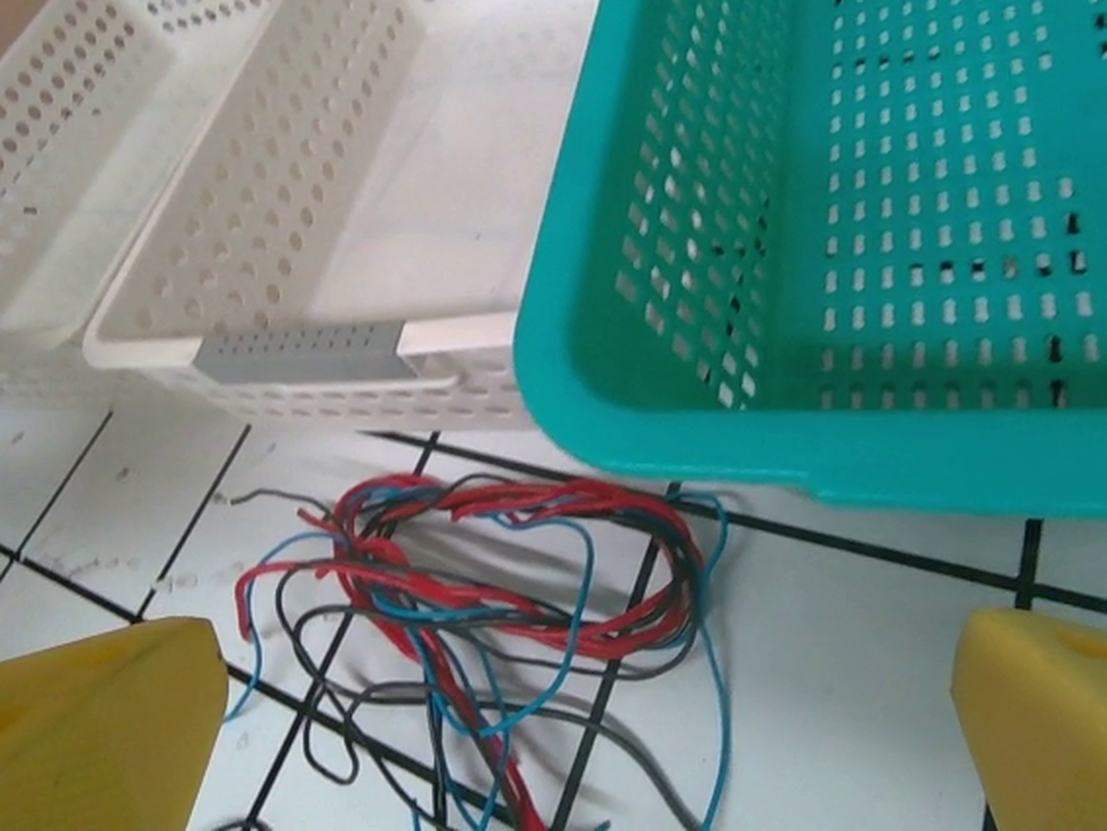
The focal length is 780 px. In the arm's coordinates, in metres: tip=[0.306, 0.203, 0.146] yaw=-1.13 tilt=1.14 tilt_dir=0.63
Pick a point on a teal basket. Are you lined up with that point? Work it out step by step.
Teal basket: at (869, 249)
Going straight down, the gripper lands at: (785, 798)
Error right in the image ≈ 0.058 m
Error up in the image ≈ 0.160 m
Image right, in the arm's axes = (cos(yaw), sin(yaw)) = (cos(-1.13), sin(-1.13)) = (0.427, -0.904)
Image up, in the arm's axes = (-sin(yaw), cos(yaw)) = (0.904, 0.427)
Move = error right · image right + error up · image up = 0.058 · (0.427, -0.904) + 0.160 · (0.904, 0.427) = (0.169, 0.016) m
Goal = tip + move = (0.306, 0.203) + (0.169, 0.016) = (0.475, 0.219) m
Length of the move = √(0.169² + 0.016²) = 0.170 m
Lined up (within 0.02 m)? 0.170 ≥ 0.02, so no
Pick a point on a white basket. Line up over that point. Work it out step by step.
White basket: at (329, 262)
Going straight down, the gripper lands at: (785, 798)
Error right in the image ≈ -0.176 m
Error up in the image ≈ 0.238 m
Image right, in the arm's axes = (cos(yaw), sin(yaw)) = (cos(-1.13), sin(-1.13)) = (0.427, -0.904)
Image up, in the arm's axes = (-sin(yaw), cos(yaw)) = (0.904, 0.427)
Move = error right · image right + error up · image up = -0.176 · (0.427, -0.904) + 0.238 · (0.904, 0.427) = (0.140, 0.261) m
Goal = tip + move = (0.306, 0.203) + (0.140, 0.261) = (0.446, 0.464) m
Length of the move = √(0.140² + 0.261²) = 0.296 m
Lined up already (within 0.02 m)? 0.296 ≥ 0.02, so no
